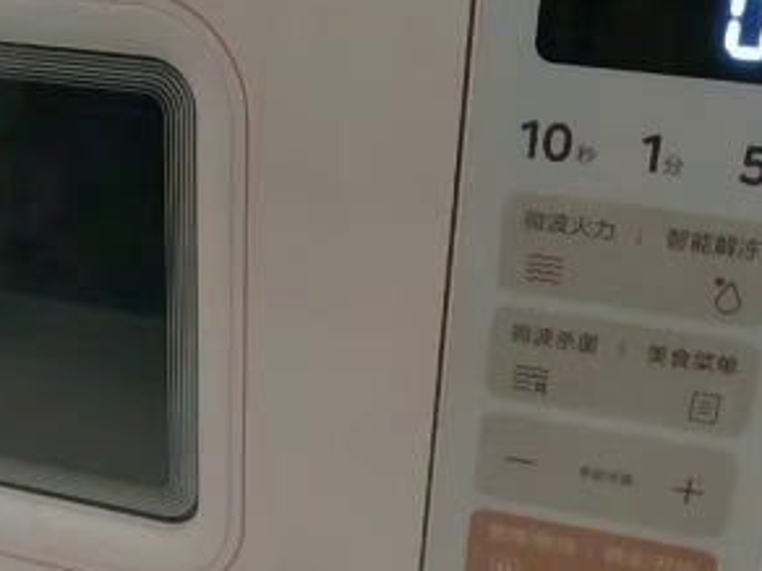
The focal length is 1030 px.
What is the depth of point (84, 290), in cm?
26.6
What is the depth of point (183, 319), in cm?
25.8
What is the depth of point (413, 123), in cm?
22.2
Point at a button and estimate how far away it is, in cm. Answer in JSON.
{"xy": [648, 483], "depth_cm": 23.7}
